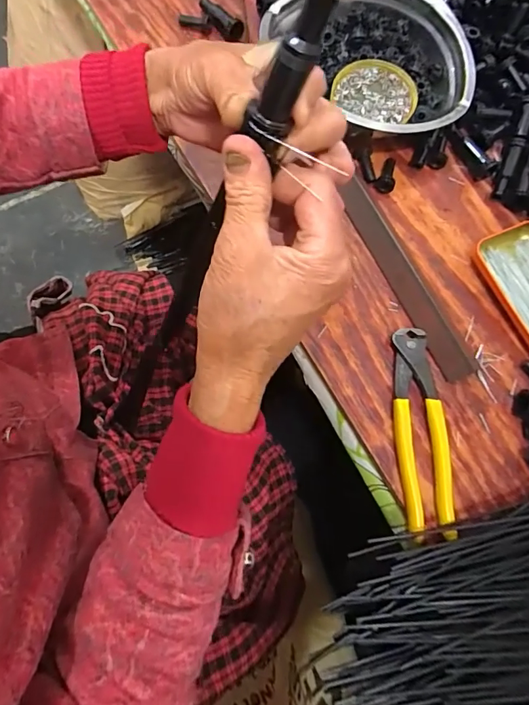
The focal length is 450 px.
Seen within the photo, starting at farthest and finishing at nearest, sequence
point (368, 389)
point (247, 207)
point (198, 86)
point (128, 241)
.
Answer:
point (128, 241) → point (368, 389) → point (198, 86) → point (247, 207)

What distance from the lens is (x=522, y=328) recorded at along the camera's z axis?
1.435 ft

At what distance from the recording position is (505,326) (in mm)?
439

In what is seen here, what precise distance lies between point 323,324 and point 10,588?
29.6 cm

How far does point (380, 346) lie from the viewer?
422 millimetres

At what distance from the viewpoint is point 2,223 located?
48.68 inches

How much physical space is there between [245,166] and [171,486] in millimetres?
166

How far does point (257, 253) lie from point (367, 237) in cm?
25.8

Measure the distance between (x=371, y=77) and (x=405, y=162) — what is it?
0.10 meters

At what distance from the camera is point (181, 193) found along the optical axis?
1.18 m

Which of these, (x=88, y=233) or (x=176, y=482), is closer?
(x=176, y=482)

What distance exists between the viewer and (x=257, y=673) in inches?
29.82

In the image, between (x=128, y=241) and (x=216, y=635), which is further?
(x=128, y=241)

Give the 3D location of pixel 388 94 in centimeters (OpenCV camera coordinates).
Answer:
(12.8, -27.1, 44.3)

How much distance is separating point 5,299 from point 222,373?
1166 millimetres

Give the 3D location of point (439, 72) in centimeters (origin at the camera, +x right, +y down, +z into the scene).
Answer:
(18.5, -30.0, 45.3)

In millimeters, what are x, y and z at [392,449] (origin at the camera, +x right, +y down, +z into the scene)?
(105, 75, 404)

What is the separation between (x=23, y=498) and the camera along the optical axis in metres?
0.26

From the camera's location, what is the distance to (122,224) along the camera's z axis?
48.43 inches

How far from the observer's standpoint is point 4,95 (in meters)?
0.27

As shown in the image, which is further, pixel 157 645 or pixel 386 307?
pixel 386 307

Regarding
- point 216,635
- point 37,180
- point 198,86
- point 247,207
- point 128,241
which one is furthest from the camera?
point 128,241

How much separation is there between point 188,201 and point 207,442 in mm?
1091
